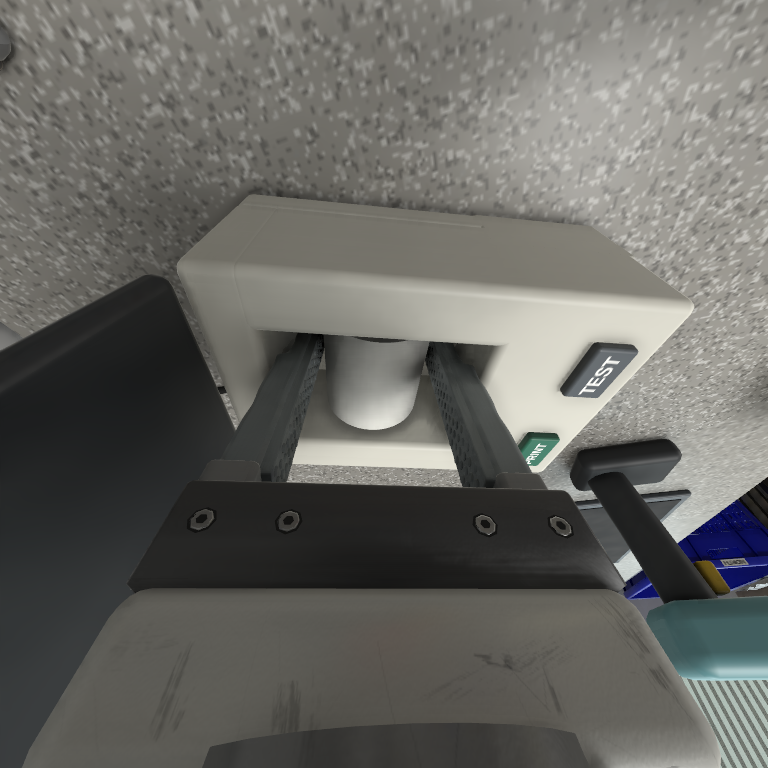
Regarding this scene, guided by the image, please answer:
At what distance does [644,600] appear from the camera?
159.3 cm

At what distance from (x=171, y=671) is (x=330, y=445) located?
4.75 inches

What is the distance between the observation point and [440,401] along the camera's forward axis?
128 mm

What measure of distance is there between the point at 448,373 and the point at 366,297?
0.163 ft

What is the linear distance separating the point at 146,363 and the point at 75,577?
0.059m

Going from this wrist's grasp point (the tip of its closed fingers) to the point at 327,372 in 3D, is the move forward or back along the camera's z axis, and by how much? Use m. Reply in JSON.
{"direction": "back", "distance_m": 0.018}

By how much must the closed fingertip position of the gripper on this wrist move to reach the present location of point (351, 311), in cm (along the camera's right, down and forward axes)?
(-0.6, 0.1, -6.7)

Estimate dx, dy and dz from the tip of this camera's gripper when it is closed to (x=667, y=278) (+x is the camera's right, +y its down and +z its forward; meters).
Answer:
(0.170, -0.037, 0.009)

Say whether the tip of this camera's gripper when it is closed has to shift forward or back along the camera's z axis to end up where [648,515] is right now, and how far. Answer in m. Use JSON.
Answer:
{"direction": "forward", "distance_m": 0.096}

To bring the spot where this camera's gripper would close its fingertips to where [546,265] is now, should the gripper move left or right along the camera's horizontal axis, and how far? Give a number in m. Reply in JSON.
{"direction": "right", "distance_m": 0.064}

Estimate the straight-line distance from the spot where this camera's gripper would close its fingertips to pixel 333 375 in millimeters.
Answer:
37

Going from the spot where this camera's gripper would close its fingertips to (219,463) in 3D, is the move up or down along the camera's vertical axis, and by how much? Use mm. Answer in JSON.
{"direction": "down", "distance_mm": 44}

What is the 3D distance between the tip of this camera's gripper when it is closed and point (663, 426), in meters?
0.295

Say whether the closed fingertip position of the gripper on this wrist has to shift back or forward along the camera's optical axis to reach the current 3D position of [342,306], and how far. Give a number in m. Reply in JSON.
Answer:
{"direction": "back", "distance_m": 0.068}

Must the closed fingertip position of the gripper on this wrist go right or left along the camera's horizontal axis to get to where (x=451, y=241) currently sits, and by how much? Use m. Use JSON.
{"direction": "right", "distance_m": 0.031}

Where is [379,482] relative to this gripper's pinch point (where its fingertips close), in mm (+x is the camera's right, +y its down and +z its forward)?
(-1, 140, 188)

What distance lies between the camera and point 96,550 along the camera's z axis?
0.084 meters

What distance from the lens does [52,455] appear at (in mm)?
68

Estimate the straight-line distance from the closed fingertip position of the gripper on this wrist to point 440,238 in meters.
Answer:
0.063

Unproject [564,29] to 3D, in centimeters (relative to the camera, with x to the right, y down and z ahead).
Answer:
(6.4, -12.6, 10.8)
